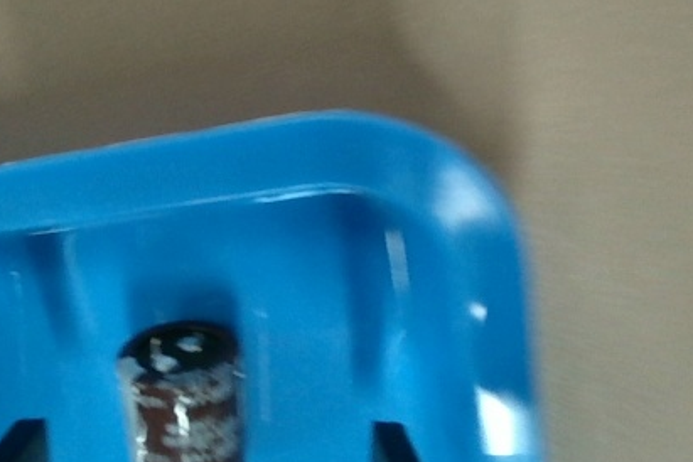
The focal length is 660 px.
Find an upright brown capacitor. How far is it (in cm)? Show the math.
Location: (184, 429)
Edges: (133, 433), (244, 425)
Apparent size = √((244 - 133)² + (433 - 425)²) = 111 px
Real size ≈ 2.8 cm
Distance = focal length × real size / apparent size = 660 × 2.8 / 111 = 16.6 cm
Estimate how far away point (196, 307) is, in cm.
16.9
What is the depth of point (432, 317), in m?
0.151
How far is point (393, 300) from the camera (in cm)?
15.9
